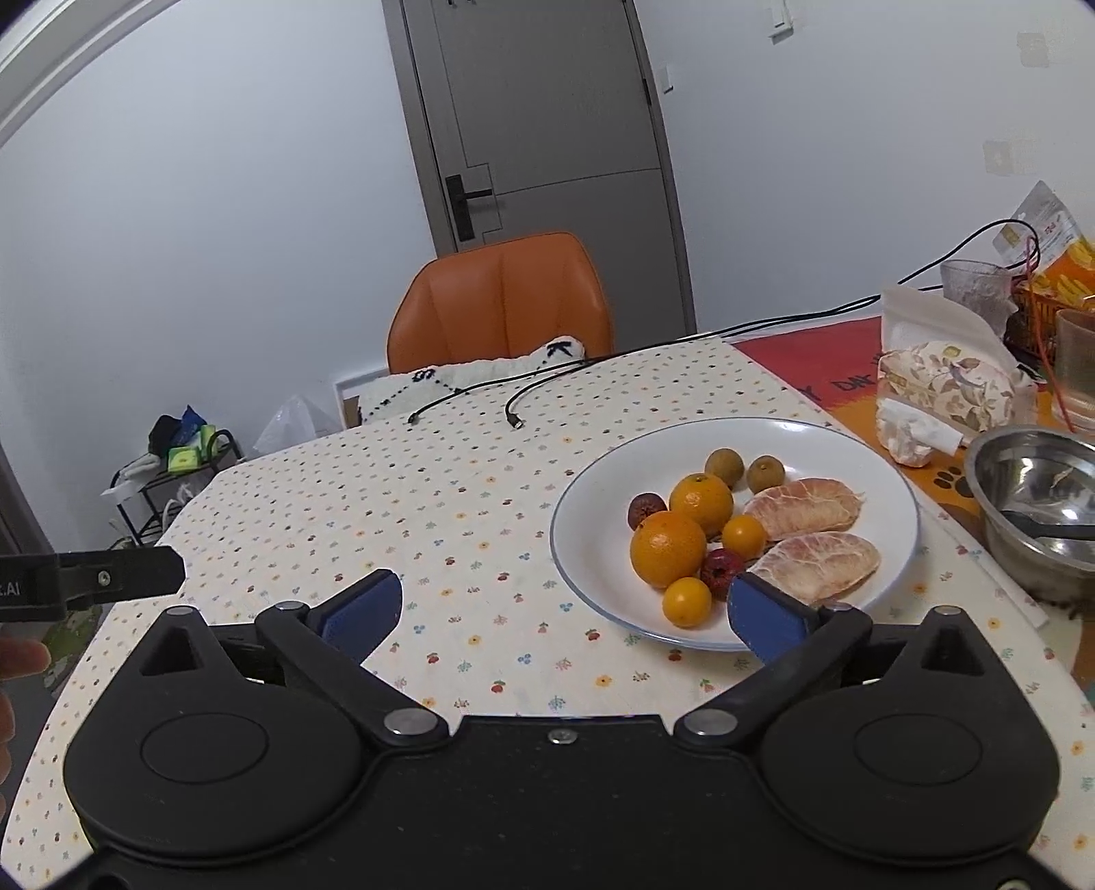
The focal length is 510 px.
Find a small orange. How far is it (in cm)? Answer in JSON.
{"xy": [667, 542], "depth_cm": 25.8}
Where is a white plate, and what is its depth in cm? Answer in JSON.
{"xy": [590, 536], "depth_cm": 29.9}
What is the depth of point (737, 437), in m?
0.349
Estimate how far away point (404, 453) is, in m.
0.526
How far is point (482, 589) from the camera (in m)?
0.310
